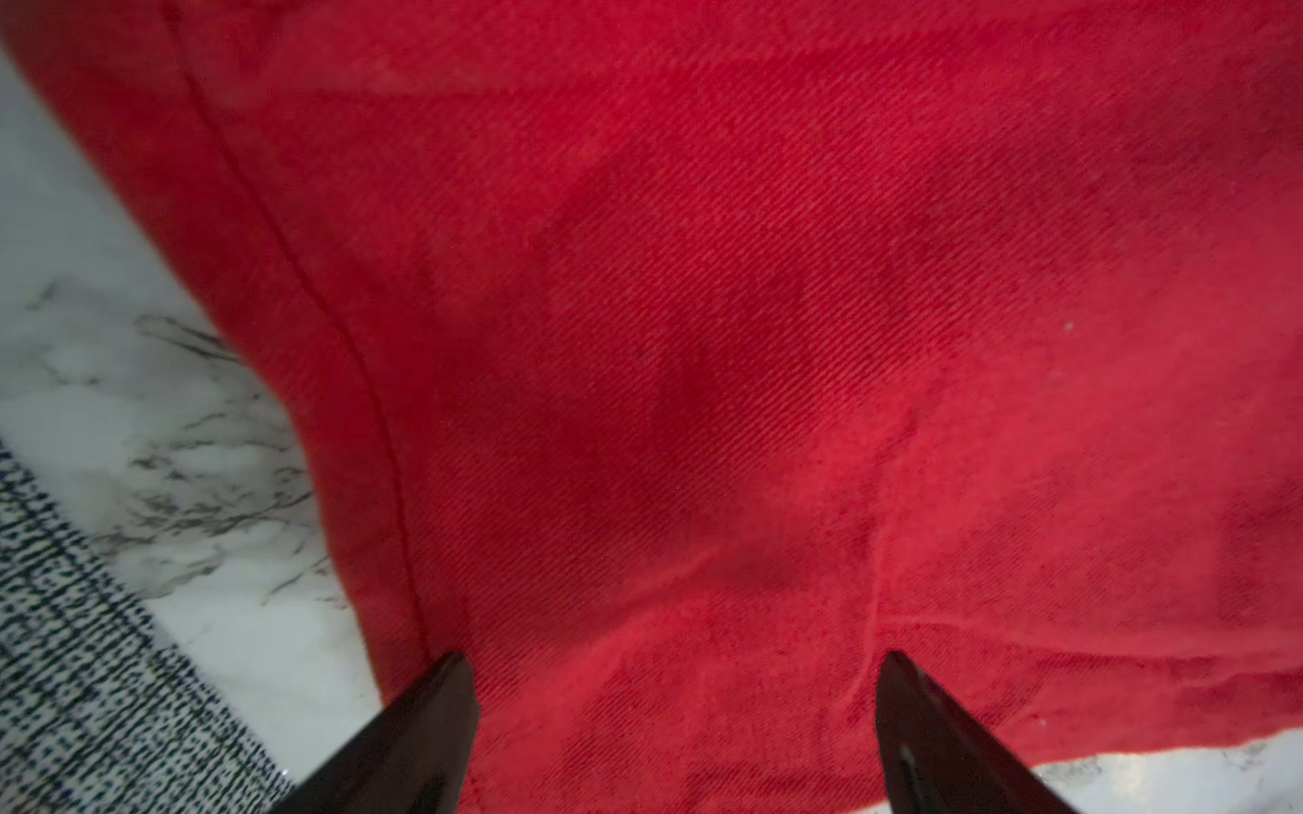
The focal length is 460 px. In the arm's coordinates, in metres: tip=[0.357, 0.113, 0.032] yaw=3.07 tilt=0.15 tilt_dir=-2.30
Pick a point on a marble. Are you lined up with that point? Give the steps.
Marble: at (151, 433)
Spot straight below the gripper: (659, 614)
Offset right in the picture ≈ -0.104 m
Offset up in the picture ≈ 0.045 m
Picture right, in the arm's axes = (cos(yaw), sin(yaw)) = (cos(3.07), sin(3.07)) = (-0.997, 0.072)
Picture up, in the arm's axes = (-sin(yaw), cos(yaw)) = (-0.072, -0.997)
Move = offset right × picture right + offset up × picture up = -0.104 × (-0.997, 0.072) + 0.045 × (-0.072, -0.997) = (0.100, -0.052) m
Target = tip + move = (0.357, 0.113) + (0.100, -0.052) = (0.457, 0.061) m
Distance to move = √(0.100² + (-0.052)²) = 0.113 m
Lined up (within 0.02 m)? 0.113 ≥ 0.02, so no
